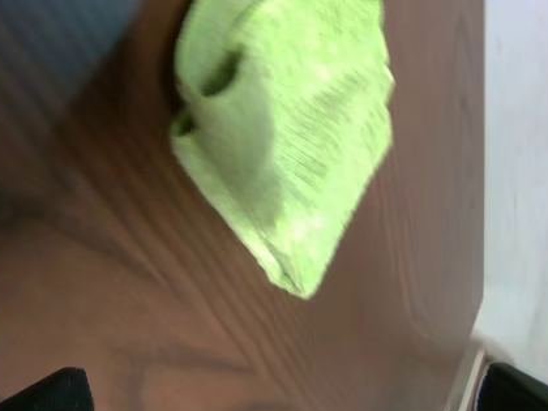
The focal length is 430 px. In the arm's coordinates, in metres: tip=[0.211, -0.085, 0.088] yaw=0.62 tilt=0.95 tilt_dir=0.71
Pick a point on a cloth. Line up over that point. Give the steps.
Cloth: pixel (292, 58)
Where the gripper would land: (44, 266)
Error right in the picture ≈ 0.122 m
Error up in the picture ≈ 0.070 m
Picture right, in the arm's axes = (cos(yaw), sin(yaw)) = (cos(0.62), sin(0.62)) = (0.814, 0.581)
Picture up, in the arm's axes = (-sin(yaw), cos(yaw)) = (-0.581, 0.814)
Move = error right × picture right + error up × picture up = 0.122 × (0.814, 0.581) + 0.070 × (-0.581, 0.814) = (0.059, 0.128) m
Target = tip + move = (0.211, -0.085) + (0.059, 0.128) = (0.270, 0.043) m
Distance to move = √(0.059² + 0.128²) = 0.141 m
Lined up before moving (within 0.02 m)? 0.141 ≥ 0.02, so no
